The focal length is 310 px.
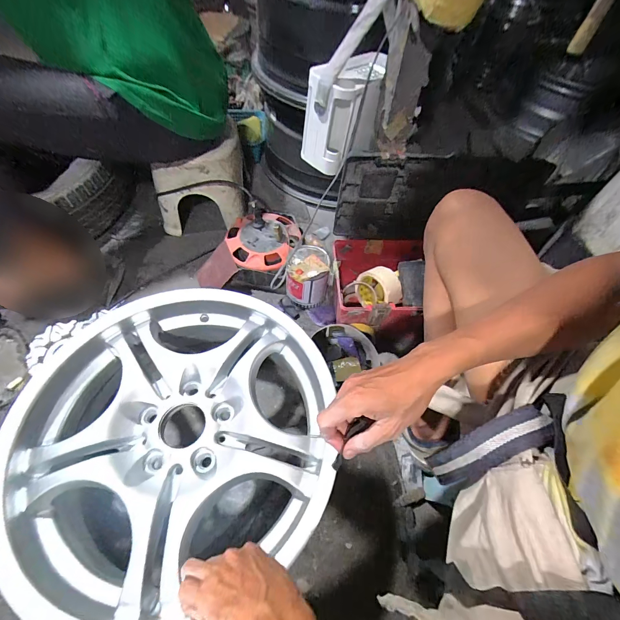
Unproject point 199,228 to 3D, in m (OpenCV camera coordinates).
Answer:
(-0.309, -0.228, 0.876)

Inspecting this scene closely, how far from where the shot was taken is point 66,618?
13.08 inches

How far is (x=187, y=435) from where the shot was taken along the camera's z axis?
2.046 feet

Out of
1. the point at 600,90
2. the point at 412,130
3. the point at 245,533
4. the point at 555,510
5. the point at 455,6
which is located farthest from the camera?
the point at 600,90

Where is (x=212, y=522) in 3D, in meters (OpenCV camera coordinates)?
(-0.169, 0.366, 0.543)

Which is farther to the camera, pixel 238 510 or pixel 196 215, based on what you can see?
pixel 196 215

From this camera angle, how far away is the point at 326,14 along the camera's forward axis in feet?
1.831

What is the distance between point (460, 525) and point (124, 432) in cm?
45.9

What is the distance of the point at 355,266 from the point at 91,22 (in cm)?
63.9

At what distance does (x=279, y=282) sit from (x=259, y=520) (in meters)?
0.494

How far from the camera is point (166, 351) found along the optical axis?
20.13 inches

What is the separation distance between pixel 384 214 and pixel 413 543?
0.649 meters

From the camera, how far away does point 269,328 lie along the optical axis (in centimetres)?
57.2

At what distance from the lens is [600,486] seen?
0.231 metres

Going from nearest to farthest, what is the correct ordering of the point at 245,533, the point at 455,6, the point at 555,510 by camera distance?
the point at 555,510 < the point at 455,6 < the point at 245,533

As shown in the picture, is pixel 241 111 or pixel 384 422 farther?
pixel 241 111

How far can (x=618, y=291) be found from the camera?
1.000ft

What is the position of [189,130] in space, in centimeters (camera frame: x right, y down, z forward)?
(-23.3, -34.8, 61.1)

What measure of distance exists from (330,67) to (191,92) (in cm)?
31.6

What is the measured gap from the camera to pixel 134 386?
48.6cm

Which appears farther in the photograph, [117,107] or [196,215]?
[196,215]

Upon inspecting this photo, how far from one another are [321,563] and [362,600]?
8.8 cm

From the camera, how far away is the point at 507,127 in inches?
31.97
